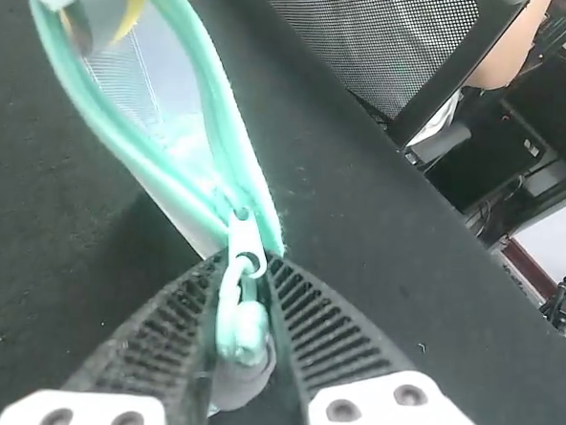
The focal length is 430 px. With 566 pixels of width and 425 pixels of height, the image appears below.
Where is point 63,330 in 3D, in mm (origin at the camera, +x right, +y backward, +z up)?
(-126, -251, -68)

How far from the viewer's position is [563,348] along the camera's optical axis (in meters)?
0.451

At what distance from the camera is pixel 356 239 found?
0.400 metres

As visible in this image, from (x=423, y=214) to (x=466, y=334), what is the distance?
0.127m

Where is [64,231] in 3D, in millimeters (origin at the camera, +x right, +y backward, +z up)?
(-141, -281, -12)

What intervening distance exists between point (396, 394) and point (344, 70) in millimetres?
569

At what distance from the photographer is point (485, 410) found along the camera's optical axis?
36.3 centimetres

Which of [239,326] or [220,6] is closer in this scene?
[239,326]

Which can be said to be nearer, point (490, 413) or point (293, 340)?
point (293, 340)

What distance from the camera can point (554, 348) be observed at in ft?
1.459

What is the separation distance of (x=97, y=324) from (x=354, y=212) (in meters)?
0.248

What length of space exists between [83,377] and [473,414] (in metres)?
0.356

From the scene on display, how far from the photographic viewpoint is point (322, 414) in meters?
0.077

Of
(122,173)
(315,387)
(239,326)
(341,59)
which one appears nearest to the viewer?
(315,387)

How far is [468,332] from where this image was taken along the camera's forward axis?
1.317ft

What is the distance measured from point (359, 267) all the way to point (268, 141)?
14.6cm

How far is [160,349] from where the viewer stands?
3.60 inches

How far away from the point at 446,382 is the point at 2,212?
0.348m

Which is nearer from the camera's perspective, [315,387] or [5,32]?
[315,387]

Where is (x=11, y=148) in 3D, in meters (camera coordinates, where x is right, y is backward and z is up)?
(-0.184, -0.293, 0.043)

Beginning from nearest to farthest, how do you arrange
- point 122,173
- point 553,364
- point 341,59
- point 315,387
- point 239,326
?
point 315,387 → point 239,326 → point 122,173 → point 553,364 → point 341,59

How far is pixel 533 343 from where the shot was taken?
0.434 m

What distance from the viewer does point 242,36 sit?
49.0 centimetres
